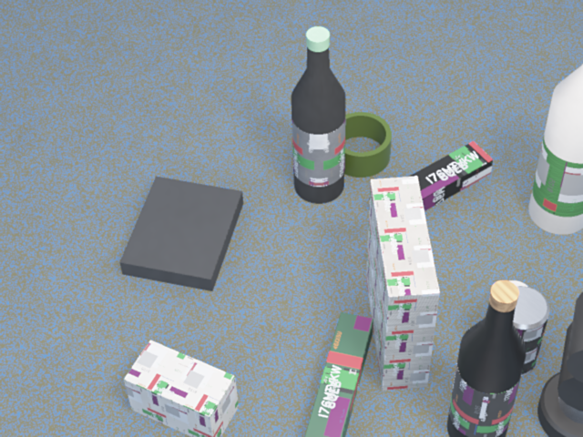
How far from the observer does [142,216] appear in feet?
5.46

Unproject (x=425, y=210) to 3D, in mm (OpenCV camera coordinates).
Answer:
(198, -11, 1697)

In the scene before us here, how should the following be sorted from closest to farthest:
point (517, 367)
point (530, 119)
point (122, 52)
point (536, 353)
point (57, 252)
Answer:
point (517, 367) < point (536, 353) < point (57, 252) < point (530, 119) < point (122, 52)

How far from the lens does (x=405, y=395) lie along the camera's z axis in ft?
4.93

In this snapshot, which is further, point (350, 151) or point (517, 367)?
point (350, 151)

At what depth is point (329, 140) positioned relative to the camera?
1606mm

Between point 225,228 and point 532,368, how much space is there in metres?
0.47

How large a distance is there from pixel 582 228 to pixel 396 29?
49.9cm

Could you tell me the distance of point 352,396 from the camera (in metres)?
1.46

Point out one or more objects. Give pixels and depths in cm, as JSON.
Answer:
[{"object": "box", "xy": [401, 283], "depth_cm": 135.0}]

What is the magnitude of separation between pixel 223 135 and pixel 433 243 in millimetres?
381

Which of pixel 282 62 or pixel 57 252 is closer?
pixel 57 252

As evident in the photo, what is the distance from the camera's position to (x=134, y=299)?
160.9 centimetres

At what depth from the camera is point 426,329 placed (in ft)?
4.59

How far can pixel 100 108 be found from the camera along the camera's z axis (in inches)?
72.66

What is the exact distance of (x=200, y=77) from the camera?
6.184 feet

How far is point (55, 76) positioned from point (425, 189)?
655 mm

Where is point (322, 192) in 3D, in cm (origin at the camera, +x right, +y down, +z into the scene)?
(4.6, -3.8, 169.0)
